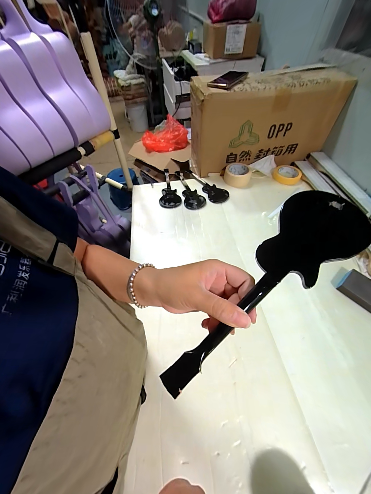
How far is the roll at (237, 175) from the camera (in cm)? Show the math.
Edges: (223, 175), (251, 175)
Actual size ≈ 11.2 cm
Size in the image = 251 − 223 = 28 px
Focal length ≈ 190 px
Distance = focal length × actual size ÷ size in the image = 190 × 11.2 ÷ 28 = 76.0 cm
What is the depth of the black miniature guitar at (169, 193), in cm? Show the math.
Edges: (163, 170), (180, 205)
Actual size ≈ 15.5 cm
Size in the image = √((180 − 163)² + (205 − 170)²) = 39 px
Distance = focal length × actual size ÷ size in the image = 190 × 15.5 ÷ 39 = 75.5 cm
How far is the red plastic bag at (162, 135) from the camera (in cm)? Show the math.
Edges: (141, 137), (188, 137)
Actual size ≈ 27.1 cm
Size in the image = 188 − 141 = 47 px
Distance = focal length × actual size ÷ size in the image = 190 × 27.1 ÷ 47 = 109.6 cm
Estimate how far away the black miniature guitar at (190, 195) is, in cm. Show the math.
Edges: (175, 172), (205, 205)
Actual size ≈ 17.5 cm
Size in the image = √((205 − 175)² + (205 − 172)²) = 45 px
Distance = focal length × actual size ÷ size in the image = 190 × 17.5 ÷ 45 = 73.9 cm
